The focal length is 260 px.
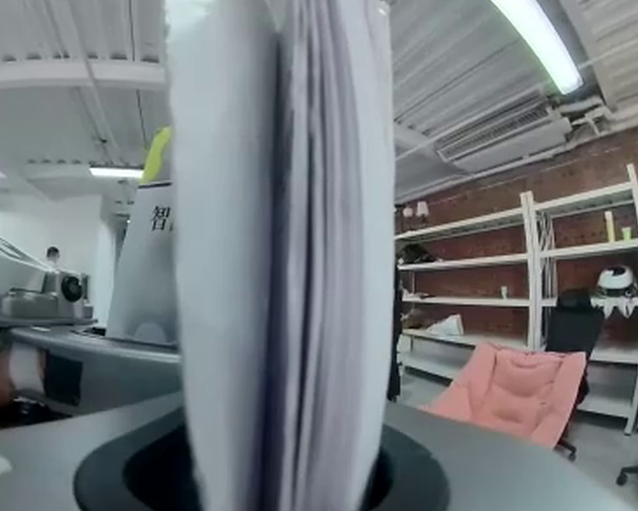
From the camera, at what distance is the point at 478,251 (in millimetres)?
3280

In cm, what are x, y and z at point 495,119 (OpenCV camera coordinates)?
(176.8, -129.5, 230.1)

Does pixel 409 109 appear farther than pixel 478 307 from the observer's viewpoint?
No

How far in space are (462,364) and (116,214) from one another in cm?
623.7

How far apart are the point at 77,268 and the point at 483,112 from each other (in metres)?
6.068

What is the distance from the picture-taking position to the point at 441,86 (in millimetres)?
2112

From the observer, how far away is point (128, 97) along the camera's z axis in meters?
1.775

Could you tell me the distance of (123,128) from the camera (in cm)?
219.8

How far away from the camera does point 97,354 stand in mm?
80

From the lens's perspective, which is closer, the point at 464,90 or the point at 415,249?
the point at 464,90

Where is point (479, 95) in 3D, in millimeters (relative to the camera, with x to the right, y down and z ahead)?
(1559, -1468, 2182)

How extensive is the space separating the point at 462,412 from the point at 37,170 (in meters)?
5.250

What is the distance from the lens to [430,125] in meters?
2.763

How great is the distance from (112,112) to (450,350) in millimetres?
4886

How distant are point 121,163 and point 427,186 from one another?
4.407m

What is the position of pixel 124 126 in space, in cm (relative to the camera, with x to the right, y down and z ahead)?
(-199.0, -140.1, 217.4)

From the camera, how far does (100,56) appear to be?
128.9cm

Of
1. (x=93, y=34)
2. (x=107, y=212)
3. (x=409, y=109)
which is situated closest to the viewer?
(x=93, y=34)

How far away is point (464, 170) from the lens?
3.339 metres

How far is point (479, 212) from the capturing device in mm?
3300

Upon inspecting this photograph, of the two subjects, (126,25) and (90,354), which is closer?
(90,354)

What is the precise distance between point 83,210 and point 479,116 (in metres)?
5.853

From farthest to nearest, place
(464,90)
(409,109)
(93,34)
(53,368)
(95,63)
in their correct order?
(409,109)
(464,90)
(95,63)
(93,34)
(53,368)
